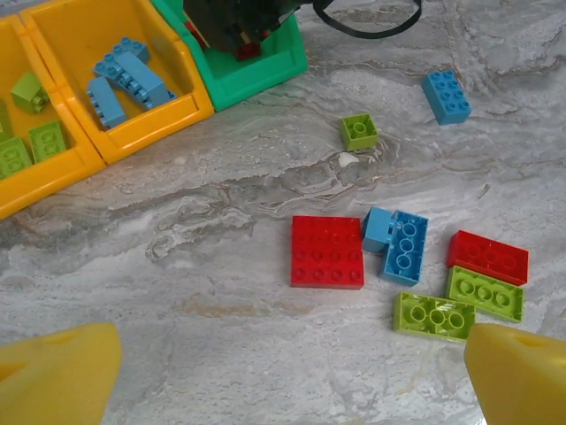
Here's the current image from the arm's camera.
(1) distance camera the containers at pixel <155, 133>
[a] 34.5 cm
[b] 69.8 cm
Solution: a
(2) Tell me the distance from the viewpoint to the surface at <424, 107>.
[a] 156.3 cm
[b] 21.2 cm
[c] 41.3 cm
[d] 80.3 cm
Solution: c
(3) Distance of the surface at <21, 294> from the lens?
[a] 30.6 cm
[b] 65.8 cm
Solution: a
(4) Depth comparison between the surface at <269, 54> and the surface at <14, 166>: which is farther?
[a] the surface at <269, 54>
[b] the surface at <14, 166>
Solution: a
